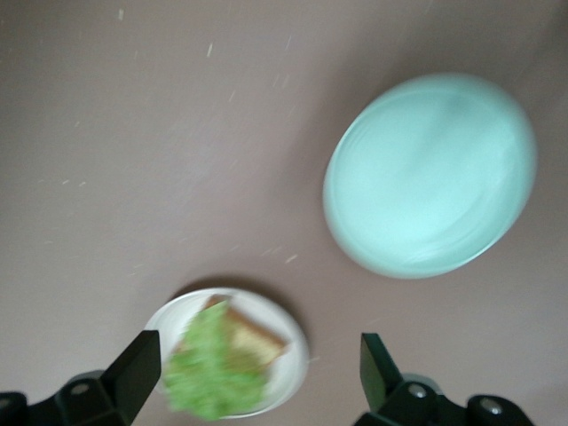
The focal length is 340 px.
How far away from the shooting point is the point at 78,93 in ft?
1.150

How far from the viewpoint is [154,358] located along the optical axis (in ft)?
0.473

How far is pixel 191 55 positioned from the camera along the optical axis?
1.096ft

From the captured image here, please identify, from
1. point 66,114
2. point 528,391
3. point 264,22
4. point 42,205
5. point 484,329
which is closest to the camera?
point 264,22

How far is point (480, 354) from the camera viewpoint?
1.442 ft

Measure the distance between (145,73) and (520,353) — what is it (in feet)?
1.817

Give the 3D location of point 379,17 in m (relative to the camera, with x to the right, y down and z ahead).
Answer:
(0.087, -0.183, 0.317)

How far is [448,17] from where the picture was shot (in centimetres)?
31.5

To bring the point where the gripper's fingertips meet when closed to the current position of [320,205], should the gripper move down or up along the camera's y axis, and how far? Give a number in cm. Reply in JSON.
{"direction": "up", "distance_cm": 7.0}

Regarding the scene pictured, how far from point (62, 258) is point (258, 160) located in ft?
0.897

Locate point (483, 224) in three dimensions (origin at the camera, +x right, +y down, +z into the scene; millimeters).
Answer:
(211, 11, 365)

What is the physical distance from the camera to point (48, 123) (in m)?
0.362

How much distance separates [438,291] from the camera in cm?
41.1

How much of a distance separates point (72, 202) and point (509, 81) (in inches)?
18.96

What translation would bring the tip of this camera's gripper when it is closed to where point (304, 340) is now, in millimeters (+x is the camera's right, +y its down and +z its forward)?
(35, 103, 279)

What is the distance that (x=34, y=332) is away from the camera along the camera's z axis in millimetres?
456

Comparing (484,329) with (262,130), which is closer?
(262,130)

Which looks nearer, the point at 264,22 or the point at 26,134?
the point at 264,22

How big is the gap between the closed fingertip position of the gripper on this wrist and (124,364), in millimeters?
64

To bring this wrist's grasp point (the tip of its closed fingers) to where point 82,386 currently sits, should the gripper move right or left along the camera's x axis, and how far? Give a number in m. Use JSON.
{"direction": "left", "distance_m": 0.052}

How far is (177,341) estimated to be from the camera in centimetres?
42.8

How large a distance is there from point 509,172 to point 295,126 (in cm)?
22.0

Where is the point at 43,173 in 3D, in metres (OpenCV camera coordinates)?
(-0.272, -0.046, 0.381)

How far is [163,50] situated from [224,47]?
61 millimetres

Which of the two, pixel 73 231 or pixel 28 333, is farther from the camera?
pixel 28 333

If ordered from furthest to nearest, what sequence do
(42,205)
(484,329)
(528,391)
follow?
(528,391) → (484,329) → (42,205)

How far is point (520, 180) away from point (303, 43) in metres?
0.251
